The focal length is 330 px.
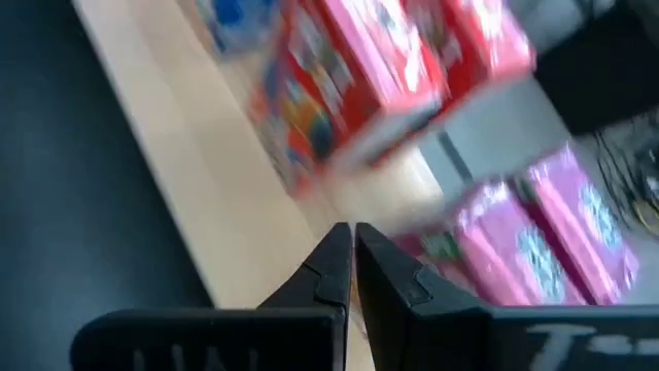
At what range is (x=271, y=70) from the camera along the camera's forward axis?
7.47 inches

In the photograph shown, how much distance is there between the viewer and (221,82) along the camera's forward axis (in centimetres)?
23.9

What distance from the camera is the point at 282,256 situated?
8.55 inches

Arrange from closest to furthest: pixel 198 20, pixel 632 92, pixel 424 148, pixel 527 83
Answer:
pixel 198 20 → pixel 424 148 → pixel 632 92 → pixel 527 83

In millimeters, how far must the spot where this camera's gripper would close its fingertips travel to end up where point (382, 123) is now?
58

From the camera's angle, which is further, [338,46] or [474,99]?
[474,99]

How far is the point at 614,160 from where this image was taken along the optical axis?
6.970 feet

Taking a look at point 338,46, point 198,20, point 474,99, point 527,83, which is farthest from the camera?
point 527,83

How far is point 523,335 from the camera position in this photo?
0.116 feet

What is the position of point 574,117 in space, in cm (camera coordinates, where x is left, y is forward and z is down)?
(-150.6, 203.5, -40.9)

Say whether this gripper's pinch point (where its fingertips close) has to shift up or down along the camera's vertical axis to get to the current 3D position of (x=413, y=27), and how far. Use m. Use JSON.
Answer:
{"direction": "up", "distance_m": 0.089}

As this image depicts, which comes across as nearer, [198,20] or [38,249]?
[38,249]

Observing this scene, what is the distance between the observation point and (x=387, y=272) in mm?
72

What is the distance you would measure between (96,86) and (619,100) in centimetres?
243.5

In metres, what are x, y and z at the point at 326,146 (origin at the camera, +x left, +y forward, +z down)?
(0.000, 0.173, -0.019)

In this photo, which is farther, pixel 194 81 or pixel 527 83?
pixel 527 83

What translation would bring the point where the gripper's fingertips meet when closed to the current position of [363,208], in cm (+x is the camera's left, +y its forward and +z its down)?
(-1.7, 14.2, -0.1)

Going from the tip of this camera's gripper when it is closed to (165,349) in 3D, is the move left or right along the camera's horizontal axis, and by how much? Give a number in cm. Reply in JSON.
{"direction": "left", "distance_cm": 2.8}

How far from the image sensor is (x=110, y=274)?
0.616 feet

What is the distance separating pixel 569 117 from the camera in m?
2.054

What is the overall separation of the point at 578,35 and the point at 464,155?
105.3 cm

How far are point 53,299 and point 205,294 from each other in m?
0.076

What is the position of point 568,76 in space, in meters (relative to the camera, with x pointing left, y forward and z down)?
(-1.445, 1.993, -0.647)

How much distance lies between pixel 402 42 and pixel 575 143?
7.912 ft

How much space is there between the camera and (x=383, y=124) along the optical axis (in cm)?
14.7

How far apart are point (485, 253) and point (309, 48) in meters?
0.114

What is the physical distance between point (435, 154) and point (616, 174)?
1381 mm
